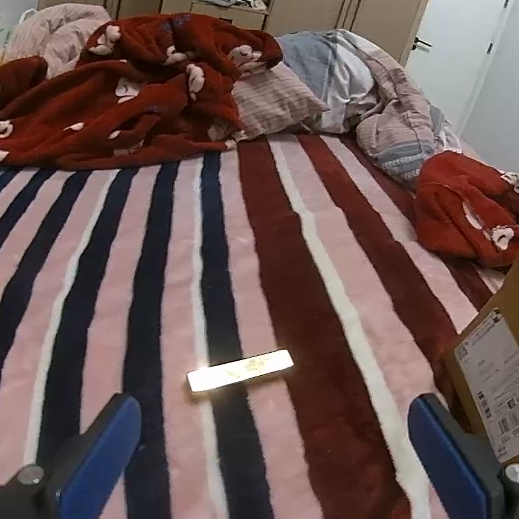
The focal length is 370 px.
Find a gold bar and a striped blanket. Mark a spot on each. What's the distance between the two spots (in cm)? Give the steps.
Gold bar: at (241, 371), depth ≈ 29.6 cm
Striped blanket: at (95, 309), depth ≈ 32.3 cm
Offset across the image ≈ 15.1 cm
Depth offset = 32.3 - 29.6 = 2.7 cm
Total distance = √(offset across the image² + depth offset²) = √(15.1² + 2.7²) = 15.3 cm
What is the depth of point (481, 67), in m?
2.31
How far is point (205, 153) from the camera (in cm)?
65.8
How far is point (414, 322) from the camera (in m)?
0.41
